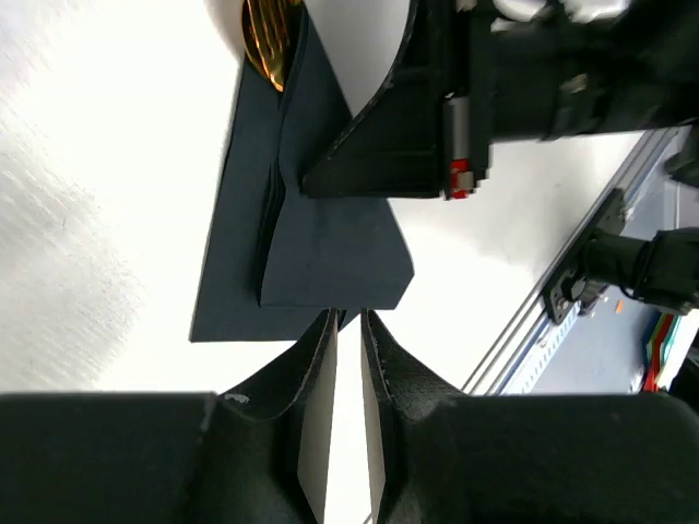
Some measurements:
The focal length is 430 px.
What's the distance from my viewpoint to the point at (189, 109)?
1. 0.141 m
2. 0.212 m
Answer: 2
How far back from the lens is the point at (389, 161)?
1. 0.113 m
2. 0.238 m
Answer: 2
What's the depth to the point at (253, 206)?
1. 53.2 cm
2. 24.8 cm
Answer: 2
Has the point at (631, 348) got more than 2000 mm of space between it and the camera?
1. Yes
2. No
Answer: 2
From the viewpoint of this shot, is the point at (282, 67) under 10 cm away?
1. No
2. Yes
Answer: 1
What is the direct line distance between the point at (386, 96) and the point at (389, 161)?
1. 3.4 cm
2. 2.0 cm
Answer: 1
